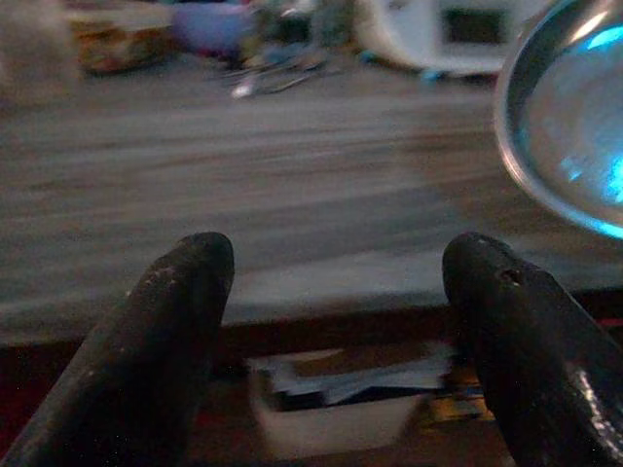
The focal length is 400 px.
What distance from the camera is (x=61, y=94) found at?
0.408 metres

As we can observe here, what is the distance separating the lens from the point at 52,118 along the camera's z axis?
0.354 meters

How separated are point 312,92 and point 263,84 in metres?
0.065

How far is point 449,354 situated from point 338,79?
1.555ft

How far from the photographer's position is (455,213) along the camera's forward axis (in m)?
0.240

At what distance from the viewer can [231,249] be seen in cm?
10.5

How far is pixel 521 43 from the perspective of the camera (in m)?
0.203

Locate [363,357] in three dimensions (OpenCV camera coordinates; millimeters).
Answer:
(80, 204, 654)

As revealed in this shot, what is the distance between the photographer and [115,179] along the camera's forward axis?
0.259 meters

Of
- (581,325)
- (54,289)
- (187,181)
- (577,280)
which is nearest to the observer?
(581,325)

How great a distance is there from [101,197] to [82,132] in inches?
4.91

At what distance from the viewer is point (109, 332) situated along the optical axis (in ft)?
0.201

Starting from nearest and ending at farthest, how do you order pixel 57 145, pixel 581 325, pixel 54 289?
pixel 581 325 < pixel 54 289 < pixel 57 145

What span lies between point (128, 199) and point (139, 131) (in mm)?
121

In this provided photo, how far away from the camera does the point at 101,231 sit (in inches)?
8.28

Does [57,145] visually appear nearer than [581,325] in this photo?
No

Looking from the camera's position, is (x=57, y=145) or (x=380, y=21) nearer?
(x=57, y=145)

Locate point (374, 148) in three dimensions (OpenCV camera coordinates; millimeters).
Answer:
(48, -69, 318)

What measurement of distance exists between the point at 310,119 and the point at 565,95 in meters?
0.215

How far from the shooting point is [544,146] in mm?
214

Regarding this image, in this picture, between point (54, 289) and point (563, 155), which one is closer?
point (54, 289)

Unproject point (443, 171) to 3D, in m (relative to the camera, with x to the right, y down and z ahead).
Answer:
(0.094, -0.046, 0.289)

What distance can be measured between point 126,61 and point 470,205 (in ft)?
1.491
